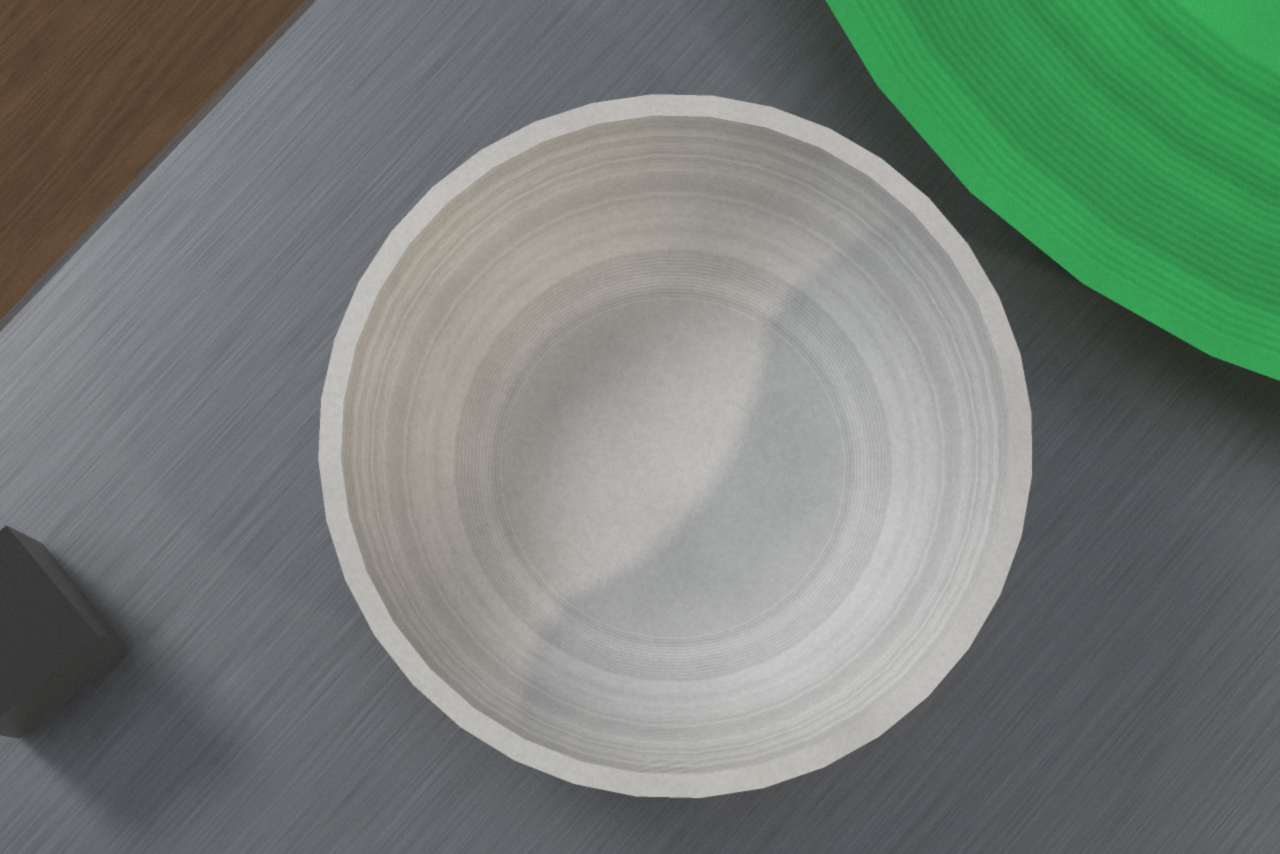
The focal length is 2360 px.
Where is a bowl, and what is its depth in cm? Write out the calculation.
Location: (675, 446)
Edge pixels: (319, 438), (1031, 453)
Span in the image = √((1031 − 319)² + (453 − 438)²) = 712 px
Actual span ≈ 9.4 cm
Distance from the camera = focal length × actual span ÷ span in the image = 2360 × 9.4 ÷ 712 = 31.2 cm
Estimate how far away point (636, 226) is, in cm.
33.5
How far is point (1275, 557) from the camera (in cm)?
33.8
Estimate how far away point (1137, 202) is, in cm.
33.0
